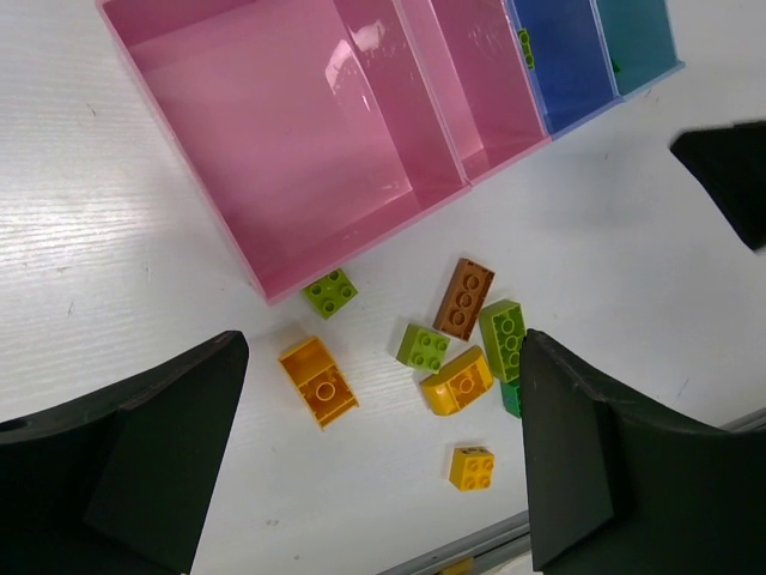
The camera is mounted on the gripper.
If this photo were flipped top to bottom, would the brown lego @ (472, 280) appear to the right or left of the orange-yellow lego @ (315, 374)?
Right

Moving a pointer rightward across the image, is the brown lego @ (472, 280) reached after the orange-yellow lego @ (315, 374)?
Yes

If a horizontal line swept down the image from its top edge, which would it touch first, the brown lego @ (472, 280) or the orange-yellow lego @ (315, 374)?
The brown lego

